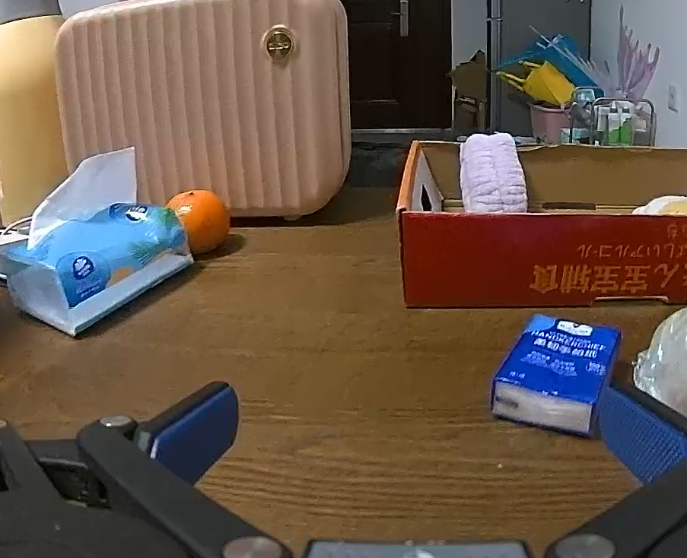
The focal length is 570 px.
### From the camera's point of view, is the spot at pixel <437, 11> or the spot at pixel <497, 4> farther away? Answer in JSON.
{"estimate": "spot at pixel <437, 11>"}

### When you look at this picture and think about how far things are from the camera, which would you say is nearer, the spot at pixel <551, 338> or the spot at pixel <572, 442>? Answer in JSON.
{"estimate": "spot at pixel <572, 442>"}

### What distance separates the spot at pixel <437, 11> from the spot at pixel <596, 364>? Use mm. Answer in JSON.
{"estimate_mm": 4657}

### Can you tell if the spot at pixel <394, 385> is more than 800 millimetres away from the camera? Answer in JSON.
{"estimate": false}

